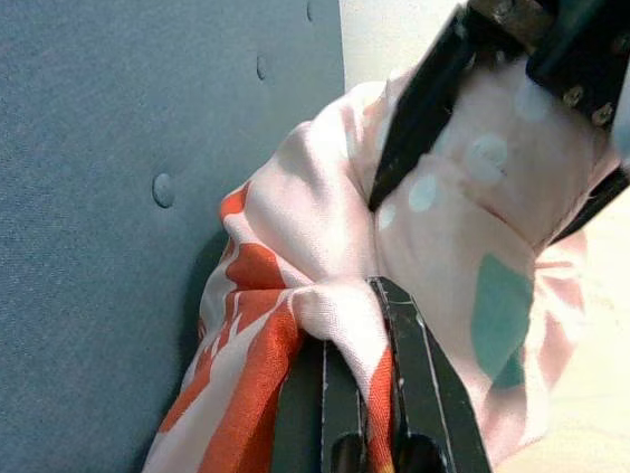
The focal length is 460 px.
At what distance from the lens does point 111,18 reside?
252mm

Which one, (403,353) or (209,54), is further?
(209,54)

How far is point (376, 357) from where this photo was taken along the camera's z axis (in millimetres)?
73

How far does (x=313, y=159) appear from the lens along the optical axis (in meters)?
0.165

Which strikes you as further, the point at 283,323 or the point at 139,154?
the point at 139,154

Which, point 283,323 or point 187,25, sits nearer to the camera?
point 283,323

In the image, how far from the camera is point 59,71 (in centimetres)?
21.7

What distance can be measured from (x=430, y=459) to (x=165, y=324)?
24.5cm

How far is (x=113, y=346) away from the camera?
239 mm

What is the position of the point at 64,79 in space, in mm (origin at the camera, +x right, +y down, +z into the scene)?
(-118, -73, 219)

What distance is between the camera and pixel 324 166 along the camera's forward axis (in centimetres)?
16.2

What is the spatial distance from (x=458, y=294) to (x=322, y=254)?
0.042m

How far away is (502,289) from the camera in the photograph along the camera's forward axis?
136 millimetres

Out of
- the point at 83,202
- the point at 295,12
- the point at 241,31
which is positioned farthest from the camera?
the point at 295,12

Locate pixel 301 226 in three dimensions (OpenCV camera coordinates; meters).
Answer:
(-0.004, -0.003, 0.150)

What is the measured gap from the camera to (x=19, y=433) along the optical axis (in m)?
0.187

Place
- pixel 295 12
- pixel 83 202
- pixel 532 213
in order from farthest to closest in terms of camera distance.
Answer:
1. pixel 295 12
2. pixel 83 202
3. pixel 532 213

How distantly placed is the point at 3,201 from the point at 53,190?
0.025m

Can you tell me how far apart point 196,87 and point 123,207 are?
120 millimetres

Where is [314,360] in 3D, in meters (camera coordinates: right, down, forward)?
(0.000, 0.021, 0.075)

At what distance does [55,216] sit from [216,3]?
9.31 inches

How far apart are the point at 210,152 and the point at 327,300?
28.9 cm

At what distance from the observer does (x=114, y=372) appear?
23.8 centimetres
